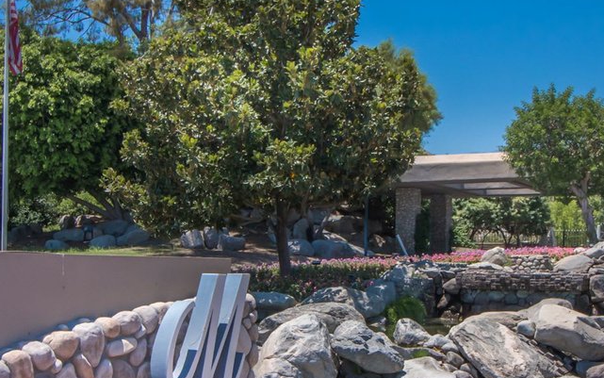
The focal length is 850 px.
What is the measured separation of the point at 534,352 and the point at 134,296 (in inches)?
360

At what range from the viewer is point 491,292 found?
2353 centimetres

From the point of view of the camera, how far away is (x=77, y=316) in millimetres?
6608

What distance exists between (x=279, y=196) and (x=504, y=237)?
41.7 meters

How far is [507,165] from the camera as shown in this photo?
110 feet

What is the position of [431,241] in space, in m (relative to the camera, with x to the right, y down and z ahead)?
(5.64, 2.34, 37.73)

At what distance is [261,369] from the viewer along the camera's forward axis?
10.8 metres

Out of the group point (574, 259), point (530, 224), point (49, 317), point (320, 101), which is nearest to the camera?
point (49, 317)

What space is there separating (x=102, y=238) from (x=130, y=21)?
8.69m

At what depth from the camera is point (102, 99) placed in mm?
31843

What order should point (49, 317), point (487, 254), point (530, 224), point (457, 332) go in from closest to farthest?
1. point (49, 317)
2. point (457, 332)
3. point (487, 254)
4. point (530, 224)

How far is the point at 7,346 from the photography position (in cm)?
592

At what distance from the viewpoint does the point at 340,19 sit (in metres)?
20.5

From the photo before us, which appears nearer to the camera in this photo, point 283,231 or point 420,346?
point 420,346

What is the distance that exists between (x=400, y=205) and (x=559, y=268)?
475 inches

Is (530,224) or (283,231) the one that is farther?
(530,224)

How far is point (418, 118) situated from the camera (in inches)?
1534

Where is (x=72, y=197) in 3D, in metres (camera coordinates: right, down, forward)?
(-8.96, 0.33, 32.72)

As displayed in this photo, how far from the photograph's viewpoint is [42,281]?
20.8 ft

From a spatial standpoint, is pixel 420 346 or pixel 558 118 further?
pixel 558 118

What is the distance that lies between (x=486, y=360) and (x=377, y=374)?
2.64m

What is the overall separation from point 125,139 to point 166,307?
13931 mm

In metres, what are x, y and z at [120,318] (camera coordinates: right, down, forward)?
(-1.47, 1.04, 6.77)
